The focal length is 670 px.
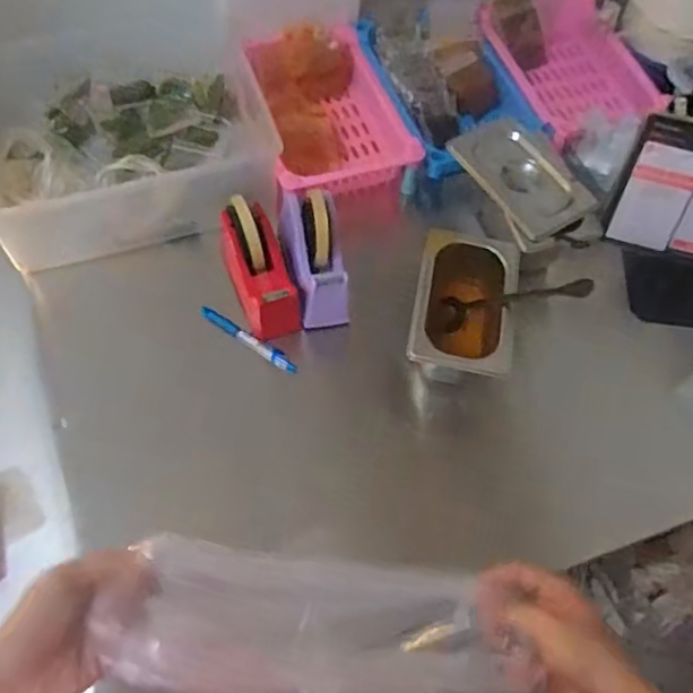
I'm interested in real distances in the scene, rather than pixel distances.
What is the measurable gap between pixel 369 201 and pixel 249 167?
190mm

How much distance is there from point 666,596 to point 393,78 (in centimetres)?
106.0

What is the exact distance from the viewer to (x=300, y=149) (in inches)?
36.41

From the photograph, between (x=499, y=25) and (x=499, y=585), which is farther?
(x=499, y=25)

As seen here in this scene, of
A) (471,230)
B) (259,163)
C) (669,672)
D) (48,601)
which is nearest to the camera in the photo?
(48,601)

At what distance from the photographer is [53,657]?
1.453 ft

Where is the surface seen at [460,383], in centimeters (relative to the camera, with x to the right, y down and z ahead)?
(13.7, 4.4, 80.3)

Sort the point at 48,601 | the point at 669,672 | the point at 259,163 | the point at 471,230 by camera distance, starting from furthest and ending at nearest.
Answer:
the point at 669,672
the point at 471,230
the point at 259,163
the point at 48,601

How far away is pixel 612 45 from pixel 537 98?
152mm

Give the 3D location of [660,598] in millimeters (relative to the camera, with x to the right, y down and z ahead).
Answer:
(597, 478, 1278)

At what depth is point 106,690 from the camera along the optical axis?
2.380 feet

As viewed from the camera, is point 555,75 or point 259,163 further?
point 555,75

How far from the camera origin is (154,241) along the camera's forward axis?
0.854 meters

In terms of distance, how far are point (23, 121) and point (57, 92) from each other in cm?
6.1

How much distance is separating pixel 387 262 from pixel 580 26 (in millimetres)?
505

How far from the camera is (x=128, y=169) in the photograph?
2.865ft

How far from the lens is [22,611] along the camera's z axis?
1.445 feet

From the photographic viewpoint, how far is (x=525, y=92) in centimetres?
101.4

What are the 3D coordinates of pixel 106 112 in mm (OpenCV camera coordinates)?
(-348, -340, 977)

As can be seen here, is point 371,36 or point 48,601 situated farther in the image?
point 371,36

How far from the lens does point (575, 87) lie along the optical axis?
3.333 ft

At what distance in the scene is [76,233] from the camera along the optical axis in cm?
81.4

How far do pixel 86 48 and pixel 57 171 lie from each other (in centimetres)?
18.6
